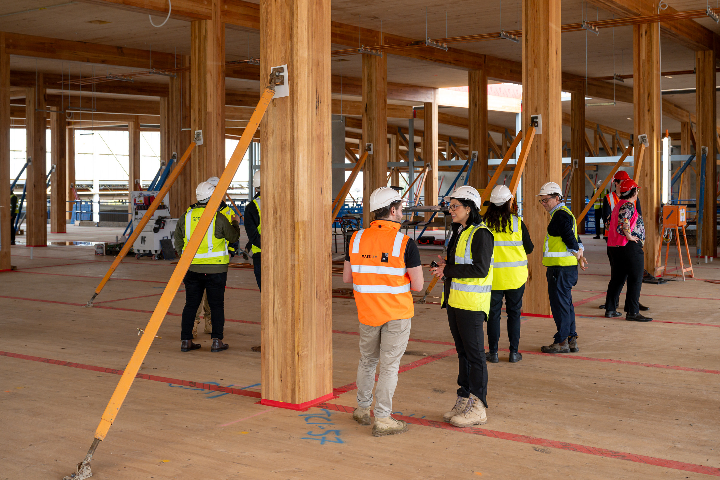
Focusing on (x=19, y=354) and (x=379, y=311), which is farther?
(x=19, y=354)

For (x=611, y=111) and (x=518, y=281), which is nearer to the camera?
(x=518, y=281)

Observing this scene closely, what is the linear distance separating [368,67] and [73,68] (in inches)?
368

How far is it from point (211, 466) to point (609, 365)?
3862mm

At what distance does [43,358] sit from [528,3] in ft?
23.3

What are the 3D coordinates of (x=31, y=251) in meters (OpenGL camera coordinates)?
(-7.87, -0.28, -16.27)

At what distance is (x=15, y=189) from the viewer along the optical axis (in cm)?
3603

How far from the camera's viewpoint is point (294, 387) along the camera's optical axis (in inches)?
190

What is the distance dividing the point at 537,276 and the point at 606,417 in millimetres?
4162

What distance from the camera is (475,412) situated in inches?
177

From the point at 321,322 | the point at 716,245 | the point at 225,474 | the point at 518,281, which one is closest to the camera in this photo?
the point at 225,474

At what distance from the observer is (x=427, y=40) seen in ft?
40.1

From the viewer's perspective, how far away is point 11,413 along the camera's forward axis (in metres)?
4.77

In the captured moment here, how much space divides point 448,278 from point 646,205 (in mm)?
9275

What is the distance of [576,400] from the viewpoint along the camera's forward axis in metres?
5.07

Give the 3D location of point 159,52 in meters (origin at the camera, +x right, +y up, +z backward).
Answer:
(-4.99, 4.67, -16.91)

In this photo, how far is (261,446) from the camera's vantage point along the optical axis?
4.11 meters

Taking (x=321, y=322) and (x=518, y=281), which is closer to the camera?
(x=321, y=322)

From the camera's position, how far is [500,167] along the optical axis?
32.1 feet

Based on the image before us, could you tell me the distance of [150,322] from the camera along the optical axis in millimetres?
4230

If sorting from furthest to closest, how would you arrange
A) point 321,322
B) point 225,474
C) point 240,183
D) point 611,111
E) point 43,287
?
point 240,183 → point 611,111 → point 43,287 → point 321,322 → point 225,474

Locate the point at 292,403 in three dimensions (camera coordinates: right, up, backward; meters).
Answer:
(-0.48, -1.17, -4.85)

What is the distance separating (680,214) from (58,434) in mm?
10981
